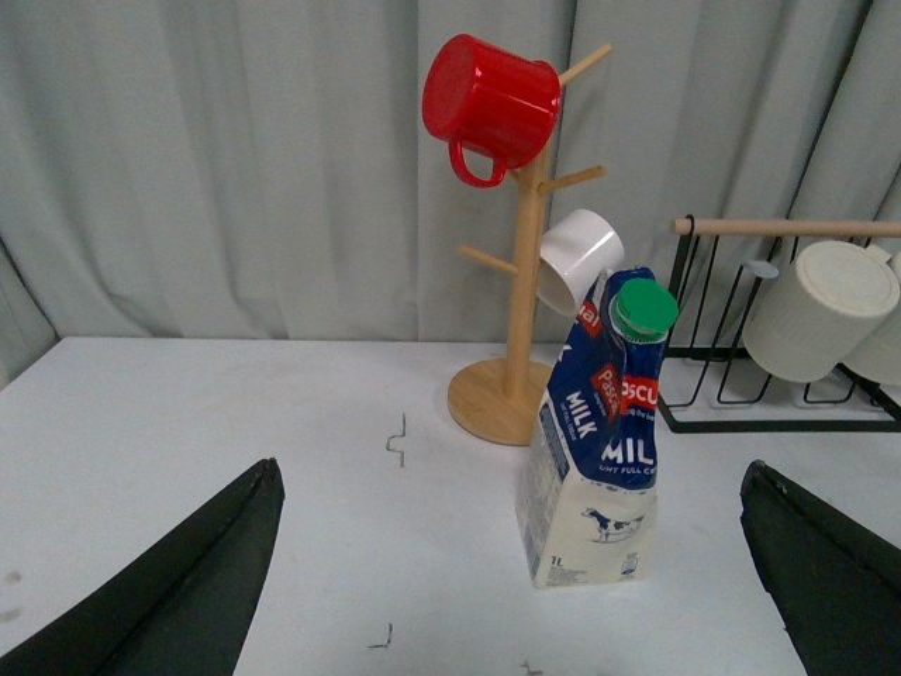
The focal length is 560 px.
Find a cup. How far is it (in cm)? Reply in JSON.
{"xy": [489, 99], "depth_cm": 34.7}
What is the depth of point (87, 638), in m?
0.06
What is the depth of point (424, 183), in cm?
50.6
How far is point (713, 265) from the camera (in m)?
0.55
